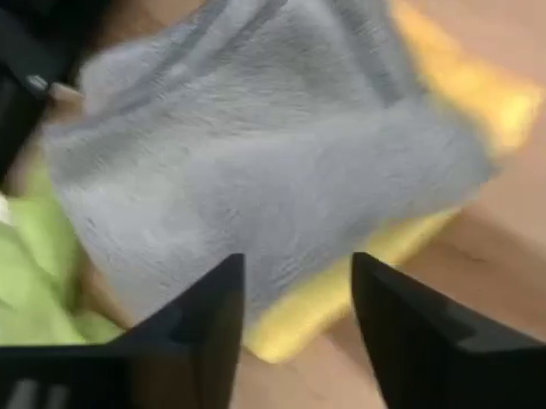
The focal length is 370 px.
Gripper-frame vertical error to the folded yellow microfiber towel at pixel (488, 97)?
In the tool frame, the vertical correction needed to align with the folded yellow microfiber towel at pixel (488, 97) is 4.5 centimeters up.
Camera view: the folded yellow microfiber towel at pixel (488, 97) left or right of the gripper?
That's right.
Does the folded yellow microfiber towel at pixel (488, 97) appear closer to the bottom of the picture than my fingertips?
No.
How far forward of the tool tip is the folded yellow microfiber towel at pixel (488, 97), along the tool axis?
The folded yellow microfiber towel at pixel (488, 97) is 5.4 centimeters ahead.
